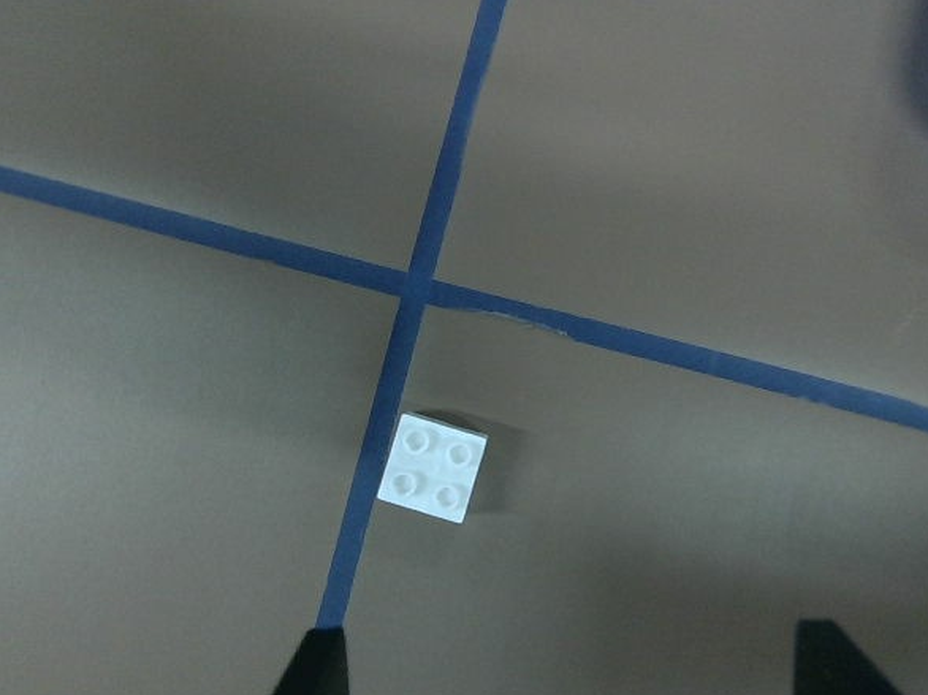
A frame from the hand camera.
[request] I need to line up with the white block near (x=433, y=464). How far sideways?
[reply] Left by 0.040 m.
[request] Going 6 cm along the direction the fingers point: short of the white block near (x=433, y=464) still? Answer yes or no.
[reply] Yes.
